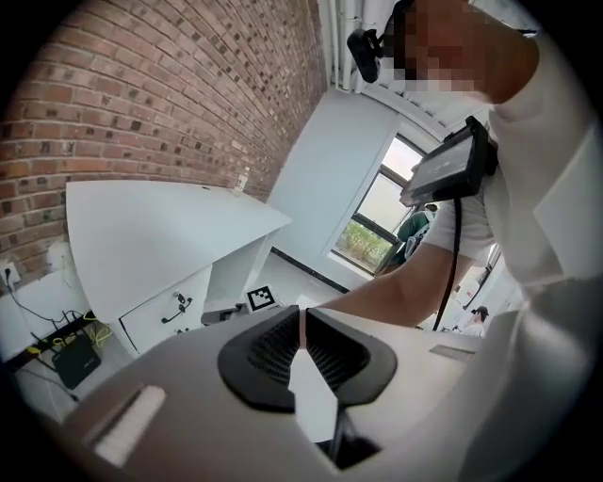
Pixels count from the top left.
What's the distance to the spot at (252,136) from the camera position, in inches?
About 40.4 in.
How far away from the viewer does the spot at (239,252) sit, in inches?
About 40.3 in.
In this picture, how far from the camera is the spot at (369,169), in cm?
About 169.3 cm.
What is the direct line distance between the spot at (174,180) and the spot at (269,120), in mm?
About 974 mm.
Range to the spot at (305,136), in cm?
About 173.7 cm.
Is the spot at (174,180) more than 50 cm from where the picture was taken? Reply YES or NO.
YES.
